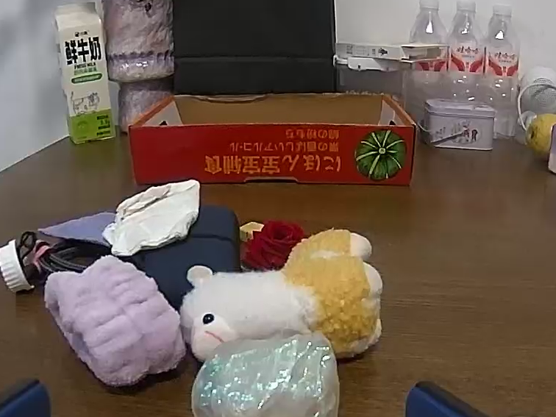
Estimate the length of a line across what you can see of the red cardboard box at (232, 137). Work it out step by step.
Real size ~ 32.2 cm
Edge pixels: (129, 137), (415, 139)
Apparent size = sqrt((415 - 129)**2 + (139 - 137)**2) = 286 px
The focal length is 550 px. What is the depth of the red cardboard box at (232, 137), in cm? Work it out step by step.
Distance from the camera = focal length * real size / apparent size = 550 * 32.2 / 286 = 61.9 cm
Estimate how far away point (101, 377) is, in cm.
29.0
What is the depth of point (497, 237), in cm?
46.8
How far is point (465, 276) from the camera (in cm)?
40.5
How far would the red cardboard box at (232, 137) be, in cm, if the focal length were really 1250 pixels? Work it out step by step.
Distance from the camera = focal length * real size / apparent size = 1250 * 32.2 / 286 = 140.7 cm
